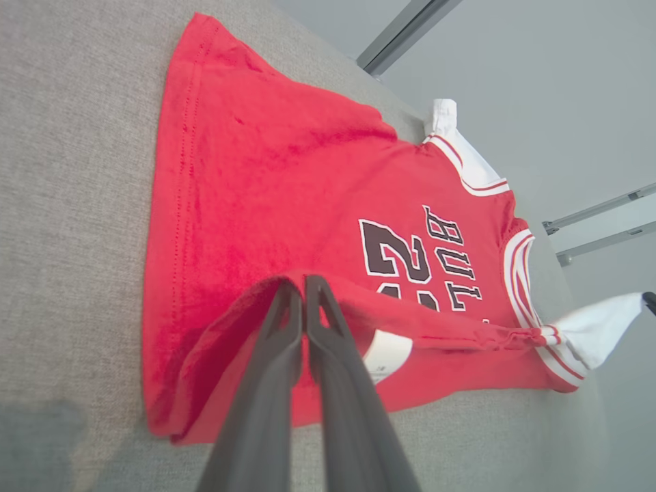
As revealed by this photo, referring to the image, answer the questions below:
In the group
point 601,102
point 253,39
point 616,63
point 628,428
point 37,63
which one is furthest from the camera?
point 628,428

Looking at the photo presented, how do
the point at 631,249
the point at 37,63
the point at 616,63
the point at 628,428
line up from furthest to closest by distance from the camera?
1. the point at 631,249
2. the point at 628,428
3. the point at 616,63
4. the point at 37,63

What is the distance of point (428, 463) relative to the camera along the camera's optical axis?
218 mm

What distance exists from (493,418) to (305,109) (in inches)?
11.63

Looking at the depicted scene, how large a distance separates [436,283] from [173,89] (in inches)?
8.94

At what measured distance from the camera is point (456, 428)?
0.248m

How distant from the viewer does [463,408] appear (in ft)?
0.858

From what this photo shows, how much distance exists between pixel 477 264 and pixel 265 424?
0.321m

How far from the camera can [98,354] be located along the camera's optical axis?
4.72 inches

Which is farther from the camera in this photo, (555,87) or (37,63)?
(555,87)

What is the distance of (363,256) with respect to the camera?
231mm

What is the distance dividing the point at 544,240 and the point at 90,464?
0.724 metres

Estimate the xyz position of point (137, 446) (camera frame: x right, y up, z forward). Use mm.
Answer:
(-73, -76, 119)

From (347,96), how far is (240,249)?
0.213m

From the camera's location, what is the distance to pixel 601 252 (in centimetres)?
109.2

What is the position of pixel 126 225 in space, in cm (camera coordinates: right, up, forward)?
(-8.7, 0.9, 14.1)

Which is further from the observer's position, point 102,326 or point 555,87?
point 555,87

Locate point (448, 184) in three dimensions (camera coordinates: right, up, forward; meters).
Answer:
(0.123, 0.063, 0.352)

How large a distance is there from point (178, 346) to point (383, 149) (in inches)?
9.12

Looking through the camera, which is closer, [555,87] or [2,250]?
[2,250]

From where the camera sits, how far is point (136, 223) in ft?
0.472

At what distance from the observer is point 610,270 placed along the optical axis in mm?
1058

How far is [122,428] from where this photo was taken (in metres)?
0.118
